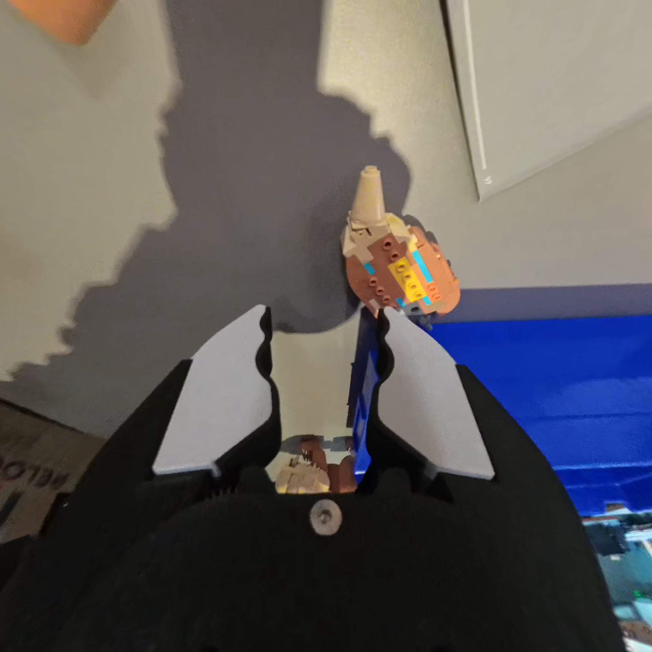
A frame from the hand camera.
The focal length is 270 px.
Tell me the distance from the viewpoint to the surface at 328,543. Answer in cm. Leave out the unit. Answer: 4.7
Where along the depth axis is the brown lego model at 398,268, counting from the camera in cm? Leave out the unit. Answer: 13.8
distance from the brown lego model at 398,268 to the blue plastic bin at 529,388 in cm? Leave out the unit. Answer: 9.8
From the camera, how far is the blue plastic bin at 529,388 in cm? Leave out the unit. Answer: 14.9
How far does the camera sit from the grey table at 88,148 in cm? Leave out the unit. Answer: 11.0
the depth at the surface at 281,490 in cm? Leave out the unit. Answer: 32.7
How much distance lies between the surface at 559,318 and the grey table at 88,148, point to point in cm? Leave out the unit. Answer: 29.2
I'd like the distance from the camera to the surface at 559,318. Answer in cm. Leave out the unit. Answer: 20.3
